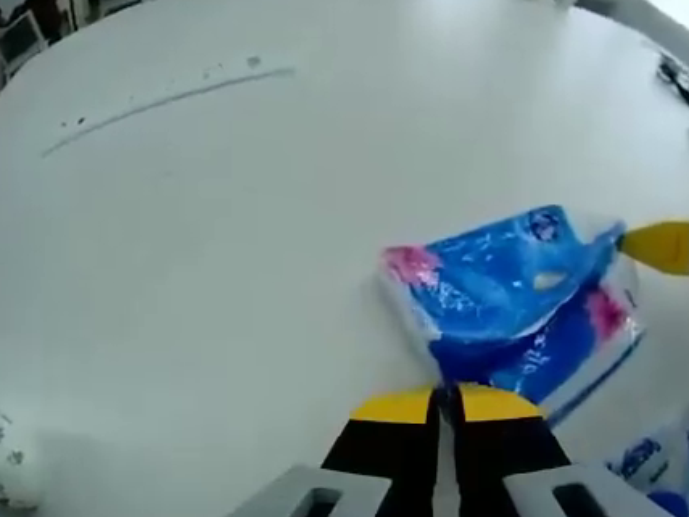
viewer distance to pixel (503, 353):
123 millimetres.
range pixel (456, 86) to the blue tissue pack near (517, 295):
226 millimetres.
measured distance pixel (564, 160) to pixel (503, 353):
191 millimetres.
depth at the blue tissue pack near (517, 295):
138 millimetres.
